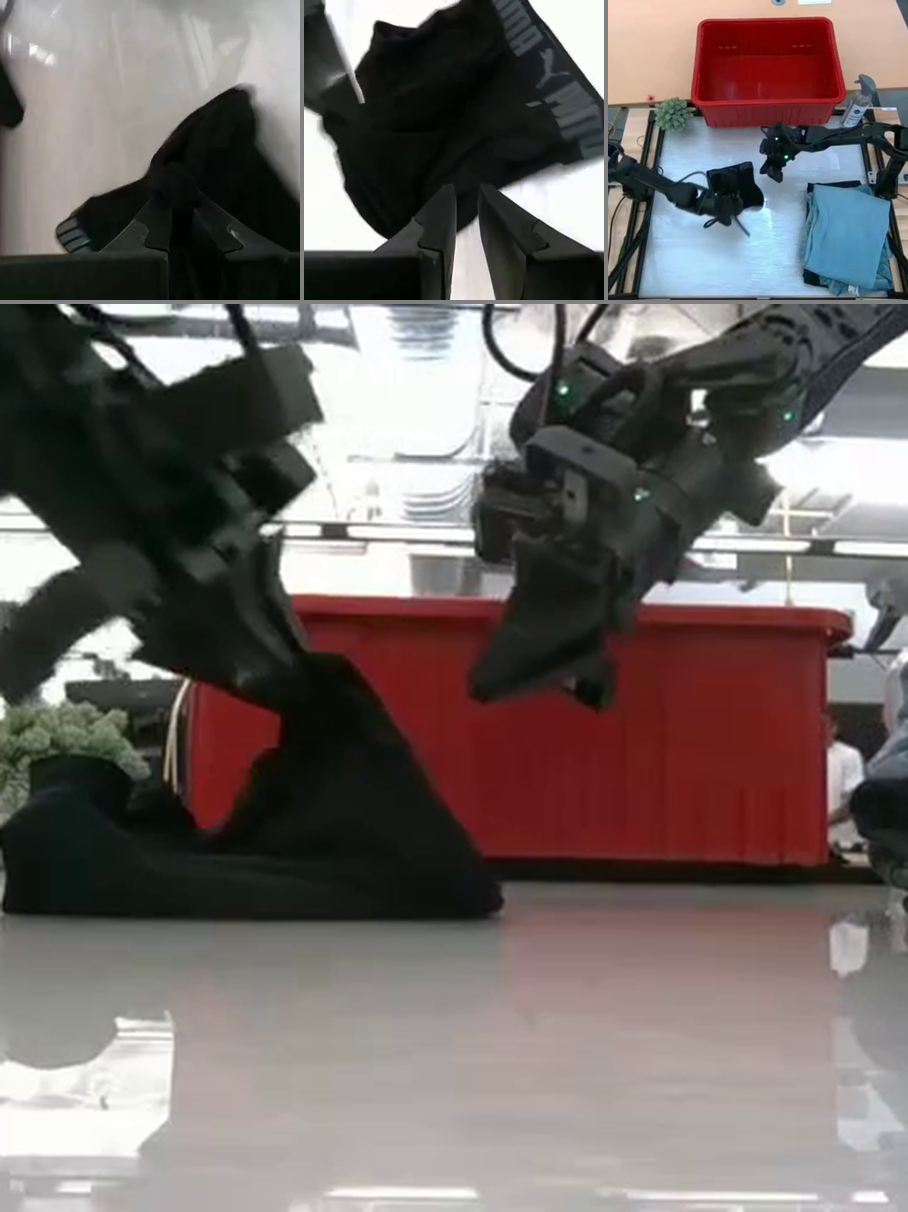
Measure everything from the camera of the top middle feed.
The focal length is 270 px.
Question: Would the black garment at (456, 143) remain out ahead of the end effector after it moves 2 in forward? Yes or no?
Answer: Yes

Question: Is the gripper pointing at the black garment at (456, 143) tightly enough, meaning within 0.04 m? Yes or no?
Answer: Yes

